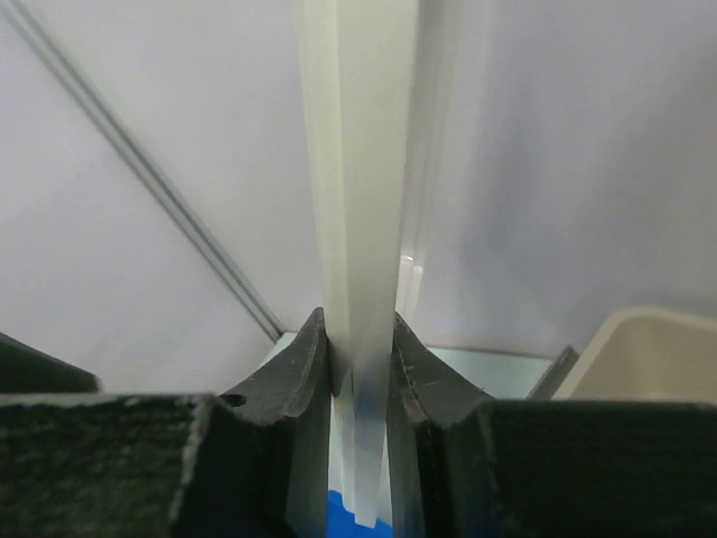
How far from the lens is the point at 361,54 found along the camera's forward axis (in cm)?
6.3

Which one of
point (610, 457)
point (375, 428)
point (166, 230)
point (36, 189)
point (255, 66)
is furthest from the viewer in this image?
point (166, 230)

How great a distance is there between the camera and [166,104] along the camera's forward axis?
23.28 inches

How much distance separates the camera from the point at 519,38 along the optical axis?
0.326 m

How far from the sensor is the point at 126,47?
1.813 ft

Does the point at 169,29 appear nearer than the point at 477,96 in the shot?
No

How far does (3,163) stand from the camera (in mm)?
583

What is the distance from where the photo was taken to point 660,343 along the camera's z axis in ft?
1.185

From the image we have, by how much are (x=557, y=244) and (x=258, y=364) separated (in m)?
0.650

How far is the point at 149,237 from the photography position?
0.727 metres

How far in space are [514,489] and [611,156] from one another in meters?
0.387

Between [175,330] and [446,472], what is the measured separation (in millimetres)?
794

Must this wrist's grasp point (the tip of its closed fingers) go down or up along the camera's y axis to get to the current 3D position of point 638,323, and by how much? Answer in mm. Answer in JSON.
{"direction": "down", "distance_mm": 26}

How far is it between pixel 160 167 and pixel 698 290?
2.408 ft

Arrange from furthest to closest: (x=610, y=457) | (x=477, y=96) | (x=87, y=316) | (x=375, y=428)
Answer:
(x=87, y=316), (x=477, y=96), (x=375, y=428), (x=610, y=457)

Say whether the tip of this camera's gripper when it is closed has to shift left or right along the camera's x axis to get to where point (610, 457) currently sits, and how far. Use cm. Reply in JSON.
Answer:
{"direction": "right", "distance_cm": 1.9}

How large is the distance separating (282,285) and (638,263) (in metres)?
0.544

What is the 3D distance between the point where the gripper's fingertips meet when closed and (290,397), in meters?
0.073

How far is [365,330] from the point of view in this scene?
0.103m

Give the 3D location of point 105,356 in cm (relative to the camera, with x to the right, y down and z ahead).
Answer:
(-40.2, 13.2, 67.7)

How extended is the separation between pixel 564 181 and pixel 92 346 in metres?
0.682

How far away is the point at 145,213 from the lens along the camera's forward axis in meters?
0.723

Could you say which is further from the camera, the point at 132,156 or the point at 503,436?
the point at 132,156

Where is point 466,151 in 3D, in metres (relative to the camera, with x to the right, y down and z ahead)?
(0.097, -0.114, 0.413)

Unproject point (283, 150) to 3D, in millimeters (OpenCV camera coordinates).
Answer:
(-98, -149, 538)

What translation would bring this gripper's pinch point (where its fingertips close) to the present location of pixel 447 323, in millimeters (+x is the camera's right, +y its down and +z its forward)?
(117, 53, 456)

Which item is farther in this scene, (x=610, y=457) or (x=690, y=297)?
(x=690, y=297)
